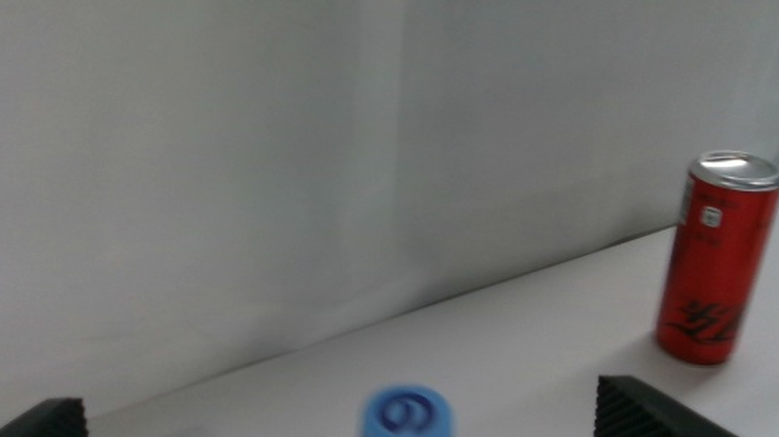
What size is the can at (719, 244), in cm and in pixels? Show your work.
Actual span ≈ 14.0 cm
Edges: (690, 361), (742, 153)
Apparent span = √((742 - 690)² + (361 - 153)²) = 214 px
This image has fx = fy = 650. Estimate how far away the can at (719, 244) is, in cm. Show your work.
Depth = focal length · actual span / apparent span = 650 · 14.0 / 214 = 42.5 cm
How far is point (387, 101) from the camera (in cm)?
41.7
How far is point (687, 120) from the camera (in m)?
0.587
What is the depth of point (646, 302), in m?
0.472
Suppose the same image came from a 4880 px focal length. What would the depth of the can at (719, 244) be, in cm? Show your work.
Depth = focal length · actual span / apparent span = 4880 · 14.0 / 214 = 319.3 cm
